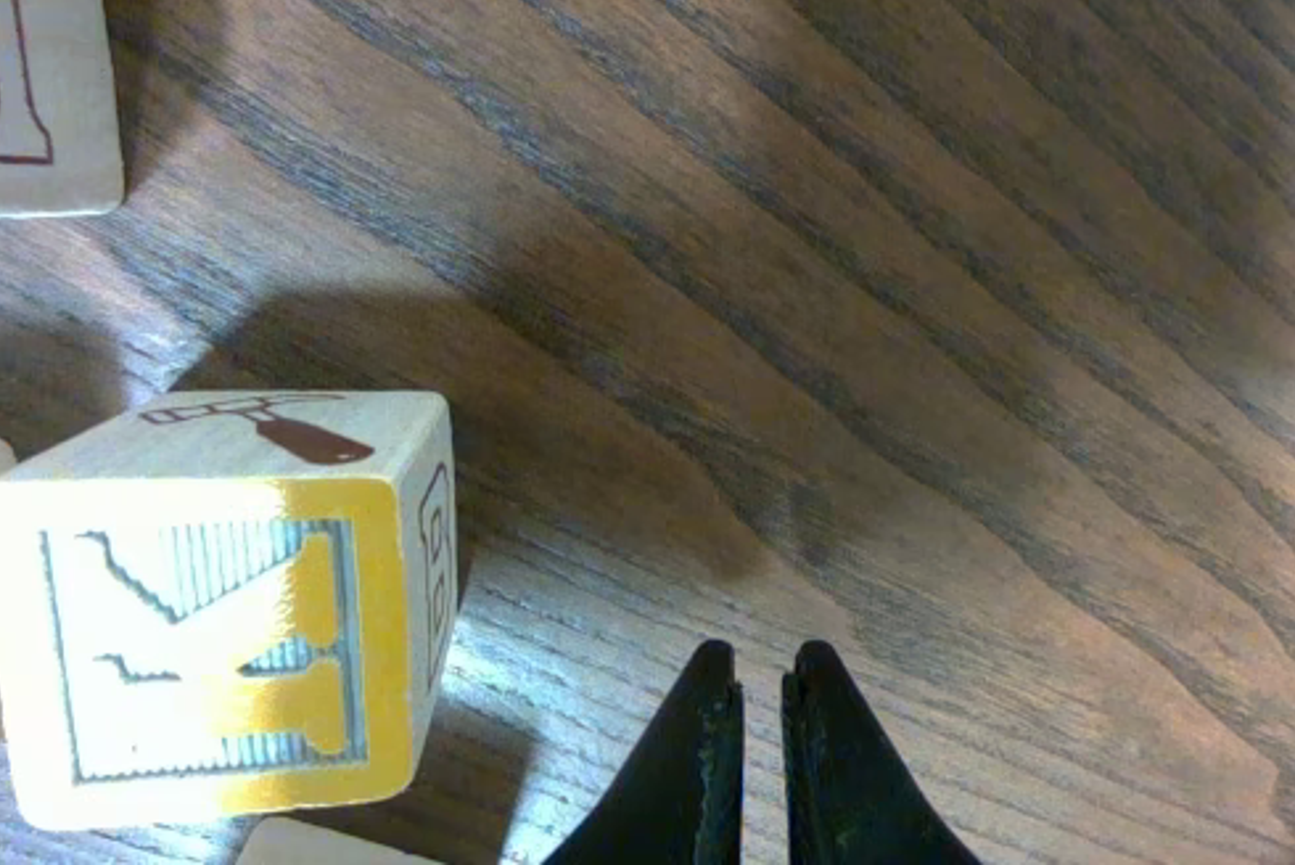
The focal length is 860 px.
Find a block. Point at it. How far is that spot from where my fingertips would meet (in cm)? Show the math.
Where the fingertips would meet: at (748, 694), depth ~ 9.5 cm
Block: at (218, 543), depth ~ 6.6 cm
Ahead = object depth - fingertip depth = 6.6 - 9.5 = -2.9 cm
Right of the fingertips ~ -4.1 cm
Down from the fingertips ~ -2.2 cm
Distance = sqrt(ahead**2 + right**2 + down**2) = sqrt((-2.9)**2 + (-4.1)**2 + (-2.2)**2) = 5.5 cm
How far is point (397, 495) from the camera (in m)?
0.07
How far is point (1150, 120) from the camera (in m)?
0.11
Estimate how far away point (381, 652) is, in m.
0.07
